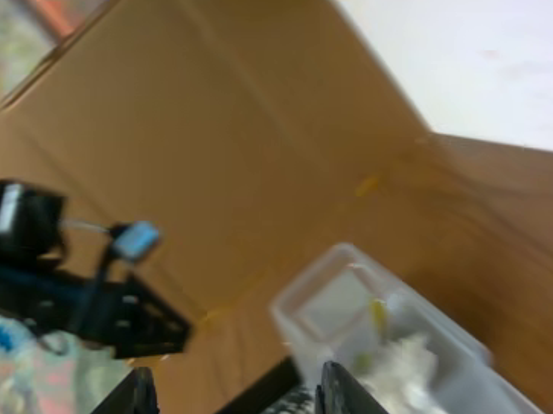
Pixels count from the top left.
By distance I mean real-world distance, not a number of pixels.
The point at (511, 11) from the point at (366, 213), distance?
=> approximately 46.6 cm
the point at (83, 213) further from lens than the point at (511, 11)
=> yes
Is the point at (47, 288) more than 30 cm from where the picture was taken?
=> yes
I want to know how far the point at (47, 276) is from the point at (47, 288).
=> approximately 1.4 cm
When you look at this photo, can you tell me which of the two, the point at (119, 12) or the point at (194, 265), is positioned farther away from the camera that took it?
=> the point at (194, 265)
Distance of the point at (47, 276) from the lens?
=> approximately 44.4 cm
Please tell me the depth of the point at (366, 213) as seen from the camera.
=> approximately 96.8 cm
